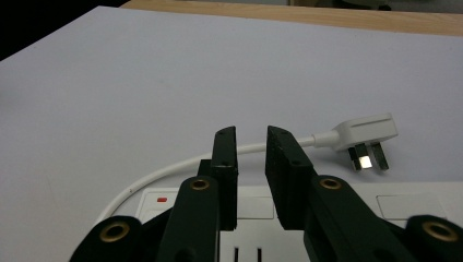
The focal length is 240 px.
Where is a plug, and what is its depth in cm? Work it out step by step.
Position in the image: (359, 133)
Edge pixels: (351, 119), (361, 169)
Apparent size = sqrt((361 - 351)^2 + (169 - 119)^2) = 51 px
Physical size ≈ 3.6 cm
Depth = focal length * physical size / apparent size = 240 * 3.6 / 51 = 16.9 cm
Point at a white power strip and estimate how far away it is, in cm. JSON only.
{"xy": [259, 242], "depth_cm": 13.1}
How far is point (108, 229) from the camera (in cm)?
5.9
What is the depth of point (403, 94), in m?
0.213
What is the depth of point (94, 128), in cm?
26.1
